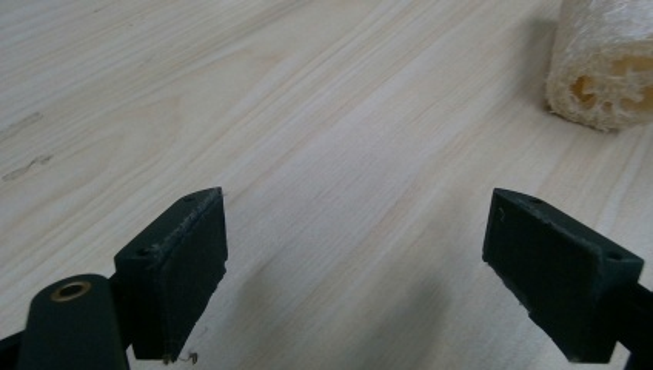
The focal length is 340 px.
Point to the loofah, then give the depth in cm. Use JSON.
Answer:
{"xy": [606, 65], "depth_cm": 12.3}

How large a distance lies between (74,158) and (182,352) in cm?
9.6

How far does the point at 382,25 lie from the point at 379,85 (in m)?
0.05

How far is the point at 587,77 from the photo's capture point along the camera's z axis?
5.21 inches

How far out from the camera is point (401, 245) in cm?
12.3

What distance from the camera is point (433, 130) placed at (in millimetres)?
149

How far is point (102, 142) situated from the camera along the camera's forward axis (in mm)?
145

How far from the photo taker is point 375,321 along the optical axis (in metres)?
0.11

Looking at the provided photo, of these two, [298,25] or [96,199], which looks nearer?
[96,199]

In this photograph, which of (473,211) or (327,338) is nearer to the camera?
(327,338)

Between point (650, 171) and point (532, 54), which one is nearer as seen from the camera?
point (650, 171)

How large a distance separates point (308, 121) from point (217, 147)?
0.04 m

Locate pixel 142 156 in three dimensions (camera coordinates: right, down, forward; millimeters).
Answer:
(-78, -12, 141)

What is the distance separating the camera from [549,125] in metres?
0.15

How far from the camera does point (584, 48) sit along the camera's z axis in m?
0.13

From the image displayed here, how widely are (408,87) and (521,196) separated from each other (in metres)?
0.09

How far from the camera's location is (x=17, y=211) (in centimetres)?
12.8

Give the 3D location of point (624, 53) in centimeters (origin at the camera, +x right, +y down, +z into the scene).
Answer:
(10.6, -4.7, 11.8)
